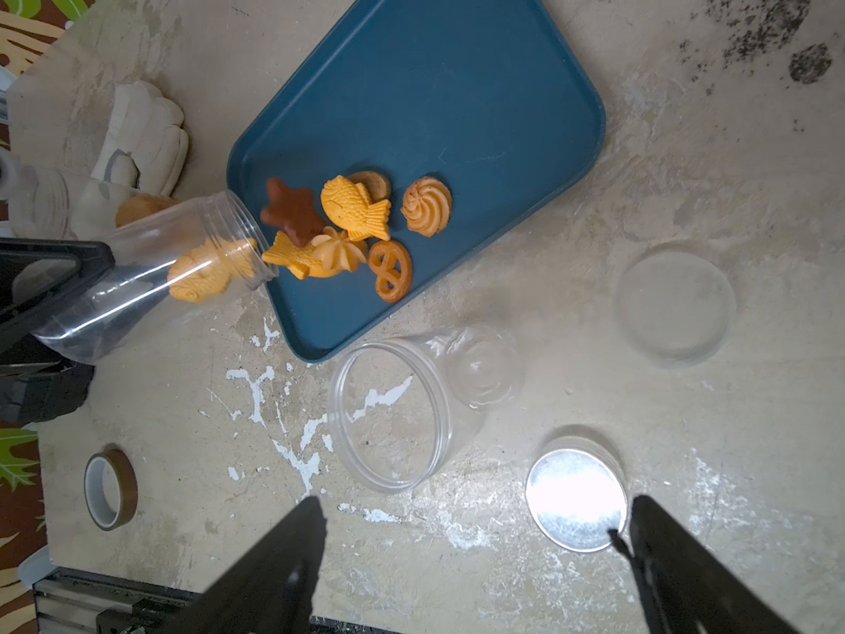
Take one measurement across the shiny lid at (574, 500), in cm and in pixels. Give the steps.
Real span ≈ 6.7 cm
Edge pixels: (550, 539), (607, 450)
Span in pixels = √((607 − 550)² + (539 − 450)²) = 106 px
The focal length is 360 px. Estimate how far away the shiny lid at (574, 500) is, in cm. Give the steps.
Distance = focal length × real span / span in pixels = 360 × 6.7 / 106 = 22.8 cm
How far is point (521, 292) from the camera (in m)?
0.254
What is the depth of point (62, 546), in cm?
52.2
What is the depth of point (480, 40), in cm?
25.8
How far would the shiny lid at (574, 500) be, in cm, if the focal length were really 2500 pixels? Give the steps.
Distance = focal length × real span / span in pixels = 2500 × 6.7 / 106 = 158.0 cm
